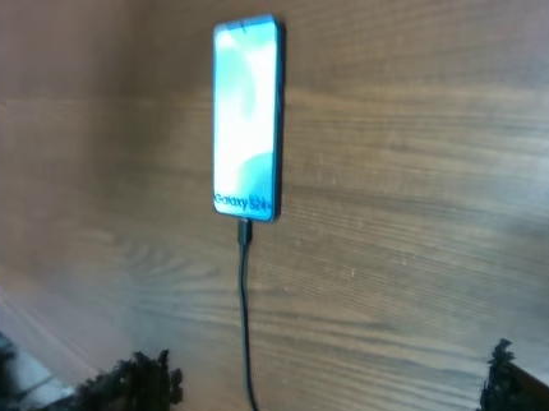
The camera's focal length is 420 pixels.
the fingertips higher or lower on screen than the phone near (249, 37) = lower
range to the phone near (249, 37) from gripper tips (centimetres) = 31
